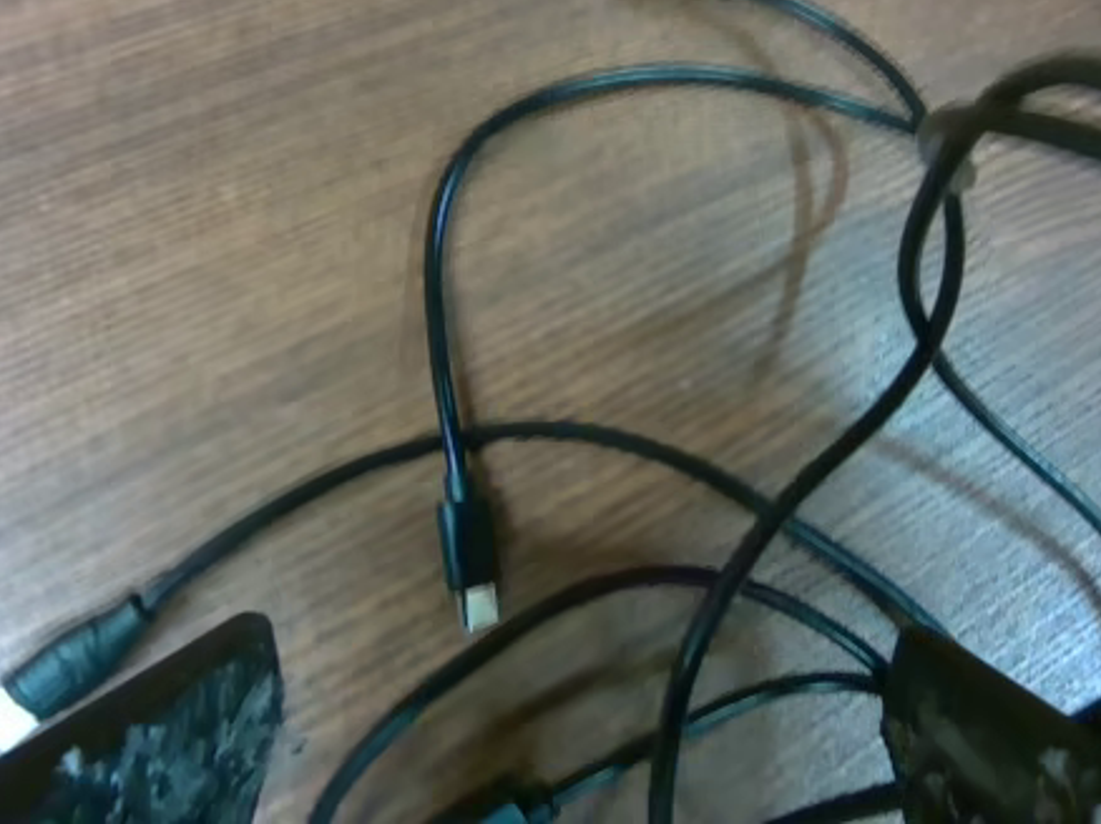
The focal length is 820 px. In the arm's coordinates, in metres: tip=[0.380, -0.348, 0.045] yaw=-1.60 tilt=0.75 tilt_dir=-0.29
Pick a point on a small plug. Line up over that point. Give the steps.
Small plug: at (76, 661)
Where the gripper would land: (518, 637)
Gap right in the picture ≈ -0.070 m
Gap up in the picture ≈ -0.003 m
Picture right, in the arm's axes = (cos(yaw), sin(yaw)) = (cos(-1.60), sin(-1.60)) = (-0.029, -1.000)
Picture up, in the arm's axes = (-sin(yaw), cos(yaw)) = (1.000, -0.029)
Move = gap right × picture right + gap up × picture up = -0.070 × (-0.029, -1.000) + (-0.003) × (1.000, -0.029) = (-0.001, 0.070) m
Goal = tip + move = (0.380, -0.348) + (-0.001, 0.070) = (0.379, -0.278) m
Length of the move = √((-0.001)² + 0.070²) = 0.070 m
Lined up before the move (within 0.02 m)? 0.070 ≥ 0.02, so no
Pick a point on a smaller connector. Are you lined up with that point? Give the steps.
Smaller connector: at (461, 513)
Where the gripper would land: (518, 637)
Gap right in the picture ≈ -0.012 m
Gap up in the picture ≈ 0.022 m
Picture right, in the arm's axes = (cos(yaw), sin(yaw)) = (cos(-1.60), sin(-1.60)) = (-0.029, -1.000)
Picture up, in the arm's axes = (-sin(yaw), cos(yaw)) = (1.000, -0.029)
Move = gap right × picture right + gap up × picture up = -0.012 × (-0.029, -1.000) + 0.022 × (1.000, -0.029) = (0.022, 0.011) m
Goal = tip + move = (0.380, -0.348) + (0.022, 0.011) = (0.402, -0.337) m
Length of the move = √(0.022² + 0.011²) = 0.025 m
Lined up (within 0.02 m)? 0.025 ≥ 0.02, so no
